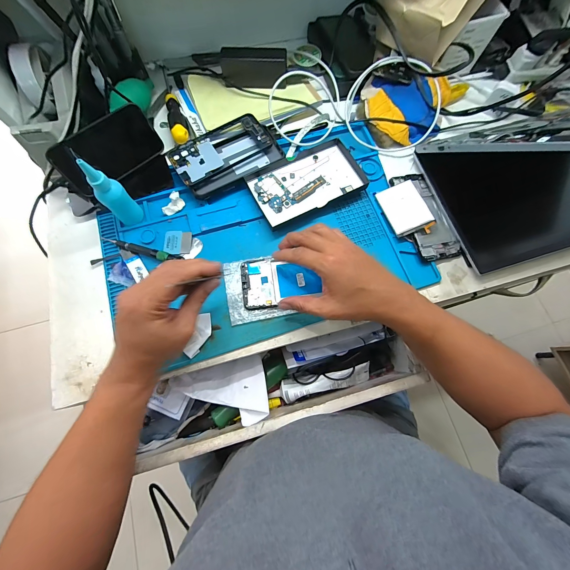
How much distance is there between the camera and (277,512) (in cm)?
25.7

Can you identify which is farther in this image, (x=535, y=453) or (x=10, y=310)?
(x=10, y=310)

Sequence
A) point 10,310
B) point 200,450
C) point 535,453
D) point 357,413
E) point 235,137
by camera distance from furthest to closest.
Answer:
1. point 10,310
2. point 235,137
3. point 357,413
4. point 200,450
5. point 535,453

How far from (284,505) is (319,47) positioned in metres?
0.725

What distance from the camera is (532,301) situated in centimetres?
121.3

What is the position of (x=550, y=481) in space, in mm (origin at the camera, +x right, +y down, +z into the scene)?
(217, 161, 216)

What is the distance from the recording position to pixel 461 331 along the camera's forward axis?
12.23 inches

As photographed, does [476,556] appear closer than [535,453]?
Yes

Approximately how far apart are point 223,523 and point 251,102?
605 mm

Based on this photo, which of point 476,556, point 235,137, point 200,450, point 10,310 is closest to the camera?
point 476,556

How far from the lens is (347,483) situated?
271mm

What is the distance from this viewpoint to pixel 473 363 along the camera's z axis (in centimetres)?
29.7

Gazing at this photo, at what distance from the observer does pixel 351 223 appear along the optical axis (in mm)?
434

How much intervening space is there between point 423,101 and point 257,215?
0.375m

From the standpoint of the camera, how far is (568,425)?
0.267m

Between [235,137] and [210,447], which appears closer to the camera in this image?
[210,447]

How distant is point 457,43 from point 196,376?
0.717 m

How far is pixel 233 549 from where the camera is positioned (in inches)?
8.61

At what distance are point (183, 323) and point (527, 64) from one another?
771 mm

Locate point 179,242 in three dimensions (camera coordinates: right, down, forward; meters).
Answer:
(-0.163, -0.065, 0.408)

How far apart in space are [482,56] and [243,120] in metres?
0.505

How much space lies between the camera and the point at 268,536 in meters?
0.228

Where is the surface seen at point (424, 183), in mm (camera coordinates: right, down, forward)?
(239, -174, 455)
